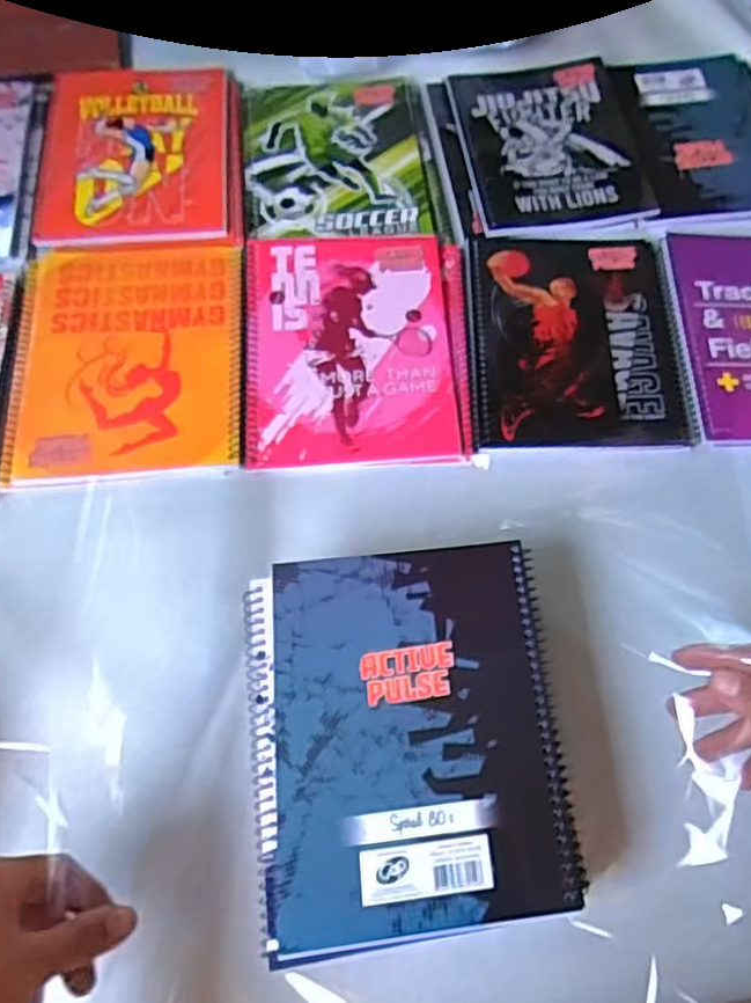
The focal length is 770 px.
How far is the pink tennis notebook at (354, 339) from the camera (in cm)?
56.5
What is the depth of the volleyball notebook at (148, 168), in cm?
64.1
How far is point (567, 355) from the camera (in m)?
0.58
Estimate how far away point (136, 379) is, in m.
0.55
